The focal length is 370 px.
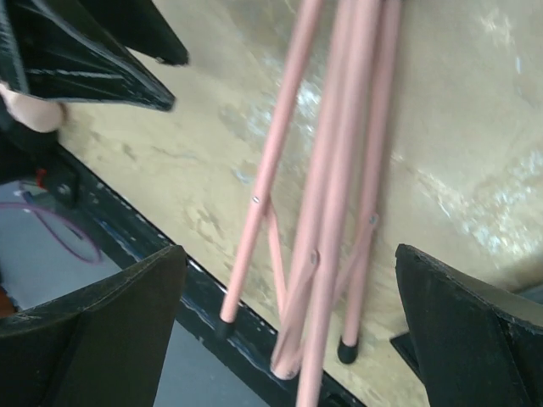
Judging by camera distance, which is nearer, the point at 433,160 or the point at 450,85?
the point at 450,85

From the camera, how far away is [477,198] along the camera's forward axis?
0.775 ft

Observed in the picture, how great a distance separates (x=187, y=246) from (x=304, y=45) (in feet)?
0.927

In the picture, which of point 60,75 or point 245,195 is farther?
point 245,195

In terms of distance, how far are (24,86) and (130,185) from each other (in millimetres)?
249

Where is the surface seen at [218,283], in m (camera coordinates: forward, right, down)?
(0.427, -0.061, 0.092)

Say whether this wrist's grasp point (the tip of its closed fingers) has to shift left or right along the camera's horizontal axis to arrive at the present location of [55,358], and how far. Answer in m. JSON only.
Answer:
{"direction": "left", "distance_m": 0.047}

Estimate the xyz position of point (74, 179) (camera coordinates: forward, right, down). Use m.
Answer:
(0.494, -0.258, -0.031)

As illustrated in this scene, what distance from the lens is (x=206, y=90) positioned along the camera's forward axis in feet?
1.081

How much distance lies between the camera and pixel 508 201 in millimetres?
226

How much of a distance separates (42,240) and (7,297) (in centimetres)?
32.2

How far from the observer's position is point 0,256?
790 mm

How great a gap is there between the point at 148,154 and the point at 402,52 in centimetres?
28.5

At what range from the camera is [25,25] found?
0.182m

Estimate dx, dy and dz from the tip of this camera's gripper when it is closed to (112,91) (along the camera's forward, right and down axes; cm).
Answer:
(7.7, -10.1, -9.5)

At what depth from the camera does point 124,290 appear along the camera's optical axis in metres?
0.098

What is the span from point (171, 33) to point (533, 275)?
284 mm

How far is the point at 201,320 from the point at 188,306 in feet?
0.079

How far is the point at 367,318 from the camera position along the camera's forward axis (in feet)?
1.068

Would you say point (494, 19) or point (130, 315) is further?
point (494, 19)

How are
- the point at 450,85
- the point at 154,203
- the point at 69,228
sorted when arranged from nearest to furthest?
the point at 450,85
the point at 154,203
the point at 69,228

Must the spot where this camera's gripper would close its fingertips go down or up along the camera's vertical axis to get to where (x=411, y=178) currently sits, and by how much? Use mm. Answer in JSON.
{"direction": "up", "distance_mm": 46}

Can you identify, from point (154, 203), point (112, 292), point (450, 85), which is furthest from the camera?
point (154, 203)

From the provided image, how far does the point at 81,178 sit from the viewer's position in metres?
0.499

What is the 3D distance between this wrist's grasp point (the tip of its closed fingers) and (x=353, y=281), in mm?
182

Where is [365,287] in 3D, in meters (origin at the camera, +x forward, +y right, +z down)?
(0.314, 0.081, 0.073)

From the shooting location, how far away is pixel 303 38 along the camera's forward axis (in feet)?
0.718
